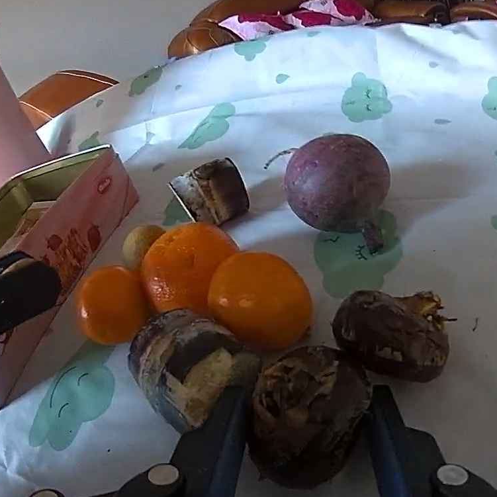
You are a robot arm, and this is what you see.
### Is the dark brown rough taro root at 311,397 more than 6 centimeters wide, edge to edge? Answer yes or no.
no

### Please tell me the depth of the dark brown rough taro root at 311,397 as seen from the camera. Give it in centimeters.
10.1

